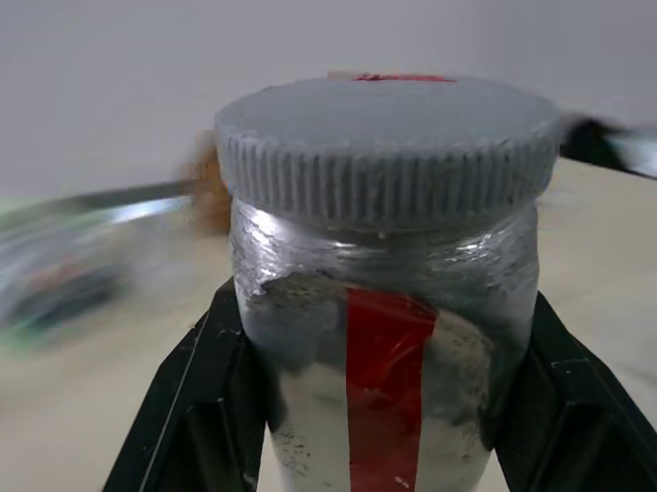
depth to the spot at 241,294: 6.5 cm
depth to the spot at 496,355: 6.2 cm
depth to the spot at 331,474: 7.4 cm
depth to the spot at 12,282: 27.7 cm
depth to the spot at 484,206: 5.3 cm
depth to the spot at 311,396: 6.5 cm
